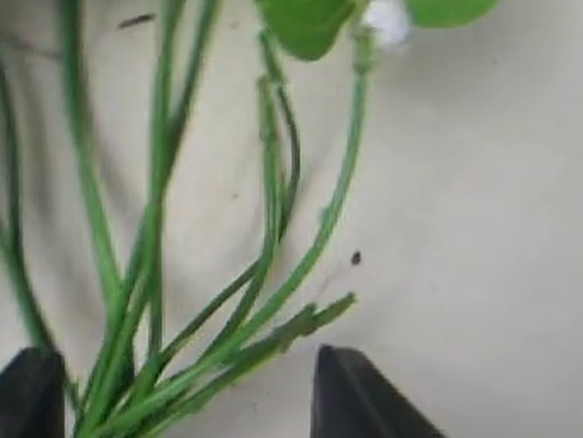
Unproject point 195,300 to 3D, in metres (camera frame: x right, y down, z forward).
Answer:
(-0.027, 0.023, 0.233)

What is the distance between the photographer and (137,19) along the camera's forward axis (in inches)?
8.37

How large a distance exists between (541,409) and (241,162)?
0.438 ft

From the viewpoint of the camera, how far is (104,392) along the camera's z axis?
8.17 inches

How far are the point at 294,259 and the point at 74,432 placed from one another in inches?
3.05

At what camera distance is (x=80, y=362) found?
0.221 metres

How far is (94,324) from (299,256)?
0.062 m

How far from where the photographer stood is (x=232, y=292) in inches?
9.30

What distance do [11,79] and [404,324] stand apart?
5.41 inches

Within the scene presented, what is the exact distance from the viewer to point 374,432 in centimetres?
9.4

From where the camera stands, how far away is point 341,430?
103 millimetres

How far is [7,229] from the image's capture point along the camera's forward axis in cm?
20.8

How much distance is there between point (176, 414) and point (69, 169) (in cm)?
6.9

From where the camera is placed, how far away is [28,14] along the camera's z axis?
201 millimetres

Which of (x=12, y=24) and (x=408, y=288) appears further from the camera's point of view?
(x=408, y=288)

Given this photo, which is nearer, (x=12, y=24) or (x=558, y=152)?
(x=12, y=24)

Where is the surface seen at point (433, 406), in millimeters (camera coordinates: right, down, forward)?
(44, 58, 272)

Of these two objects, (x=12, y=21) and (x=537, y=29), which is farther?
(x=537, y=29)

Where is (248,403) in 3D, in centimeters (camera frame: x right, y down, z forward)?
(-1.3, 5.3, 24.5)

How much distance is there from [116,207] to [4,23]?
55 millimetres

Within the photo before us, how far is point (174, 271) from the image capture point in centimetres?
23.0
